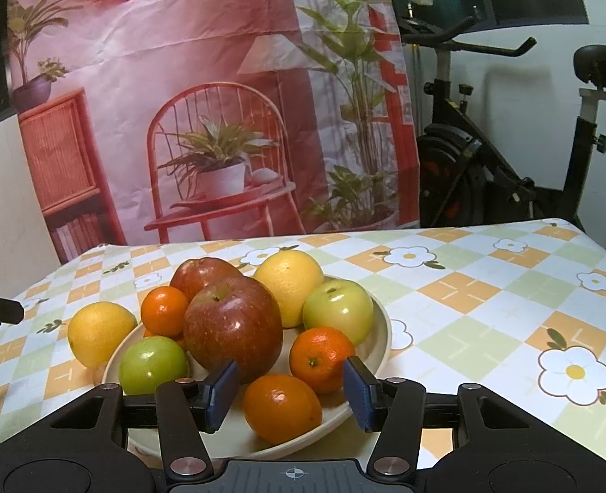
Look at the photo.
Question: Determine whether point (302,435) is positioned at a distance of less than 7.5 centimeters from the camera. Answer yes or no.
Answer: no

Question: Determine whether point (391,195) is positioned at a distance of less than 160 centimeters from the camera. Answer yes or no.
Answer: yes

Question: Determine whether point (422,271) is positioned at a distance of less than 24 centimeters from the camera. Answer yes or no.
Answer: no

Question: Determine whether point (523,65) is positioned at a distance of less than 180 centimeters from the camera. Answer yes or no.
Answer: yes

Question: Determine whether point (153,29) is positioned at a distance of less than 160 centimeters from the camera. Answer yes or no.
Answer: yes

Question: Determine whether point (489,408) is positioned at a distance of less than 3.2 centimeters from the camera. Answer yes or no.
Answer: no

